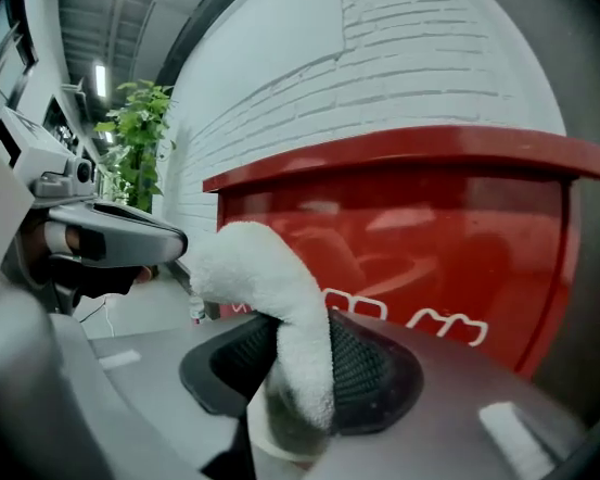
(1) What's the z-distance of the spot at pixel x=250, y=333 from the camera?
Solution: 0.071 m.
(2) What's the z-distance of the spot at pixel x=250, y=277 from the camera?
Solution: 0.082 m.
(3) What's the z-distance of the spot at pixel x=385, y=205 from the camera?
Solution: 0.087 m.
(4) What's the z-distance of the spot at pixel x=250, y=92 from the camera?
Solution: 0.503 m.
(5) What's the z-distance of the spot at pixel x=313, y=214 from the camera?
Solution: 0.118 m.
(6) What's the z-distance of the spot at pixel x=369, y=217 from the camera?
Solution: 0.094 m.
